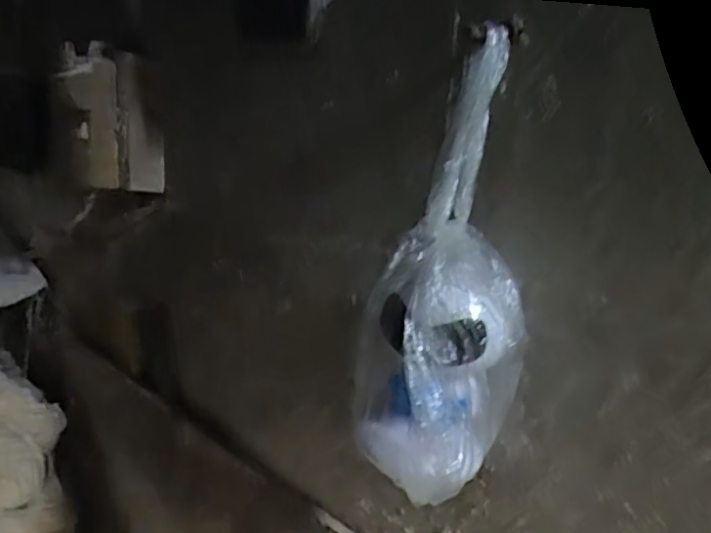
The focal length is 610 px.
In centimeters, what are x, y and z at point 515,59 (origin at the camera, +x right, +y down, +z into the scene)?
(8.5, -11.1, 32.3)

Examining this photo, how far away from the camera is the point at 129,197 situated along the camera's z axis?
636 millimetres

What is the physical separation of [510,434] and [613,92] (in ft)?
0.65

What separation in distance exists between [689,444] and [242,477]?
0.39m

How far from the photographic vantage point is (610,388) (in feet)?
1.01

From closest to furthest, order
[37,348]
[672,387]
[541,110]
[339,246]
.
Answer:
[672,387] < [541,110] < [339,246] < [37,348]

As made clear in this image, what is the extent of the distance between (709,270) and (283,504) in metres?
0.39

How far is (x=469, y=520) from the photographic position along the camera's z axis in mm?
382

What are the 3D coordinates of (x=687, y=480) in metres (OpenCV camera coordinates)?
(0.156, 0.101, 0.286)

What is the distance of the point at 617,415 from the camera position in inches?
12.09

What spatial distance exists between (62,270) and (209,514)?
0.49 m

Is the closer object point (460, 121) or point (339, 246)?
point (460, 121)

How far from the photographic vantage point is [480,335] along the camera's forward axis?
0.996 ft

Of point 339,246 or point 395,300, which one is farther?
point 339,246

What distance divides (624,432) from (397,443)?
11.5 cm

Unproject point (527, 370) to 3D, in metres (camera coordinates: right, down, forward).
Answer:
(0.097, 0.059, 0.342)

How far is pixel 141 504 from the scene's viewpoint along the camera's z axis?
754mm

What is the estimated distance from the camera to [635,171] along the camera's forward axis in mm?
289

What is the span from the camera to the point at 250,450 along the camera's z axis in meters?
0.54

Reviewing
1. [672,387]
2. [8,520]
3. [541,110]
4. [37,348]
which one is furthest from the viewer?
[37,348]

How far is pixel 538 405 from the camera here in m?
0.34

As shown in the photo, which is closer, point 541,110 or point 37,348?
point 541,110

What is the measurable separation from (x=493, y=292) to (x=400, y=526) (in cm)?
21.4
